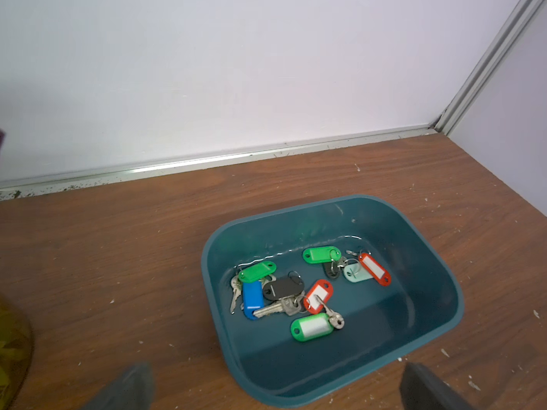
Measured left/right from the fingertips, the dark teal storage box located at (287, 372) sits 16mm right.
Measured left/right from the fingertips, the green-tagged key located at (261, 269) sits 11mm left.
